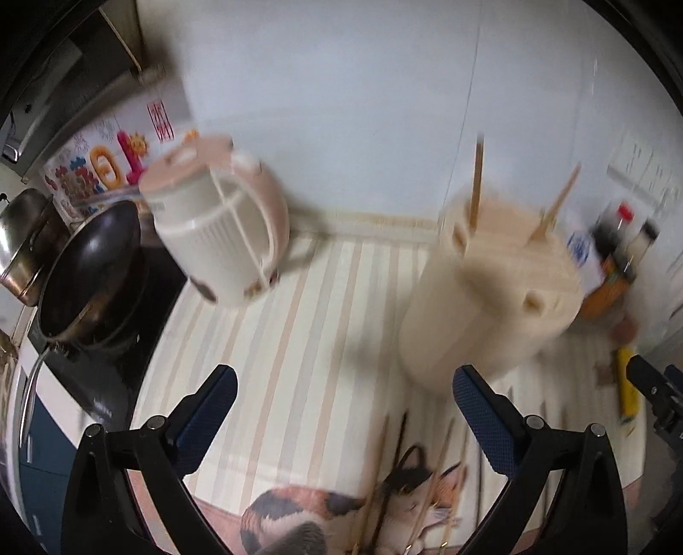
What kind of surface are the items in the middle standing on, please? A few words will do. A striped, light-coloured countertop covering
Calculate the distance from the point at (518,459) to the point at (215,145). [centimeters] 34.7
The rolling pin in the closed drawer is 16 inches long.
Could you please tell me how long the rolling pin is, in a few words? 16 inches
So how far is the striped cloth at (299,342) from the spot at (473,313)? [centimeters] 24.7
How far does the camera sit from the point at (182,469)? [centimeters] 5.4
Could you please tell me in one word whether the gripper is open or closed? Open
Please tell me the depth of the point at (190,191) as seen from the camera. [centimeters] 22.5
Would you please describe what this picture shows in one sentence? A robot gripper is held over a kitchen counter with a pink-lidded jug, a cream container with sticks standing in it, several loose chopsticks, a cat and a black pan on a stove.
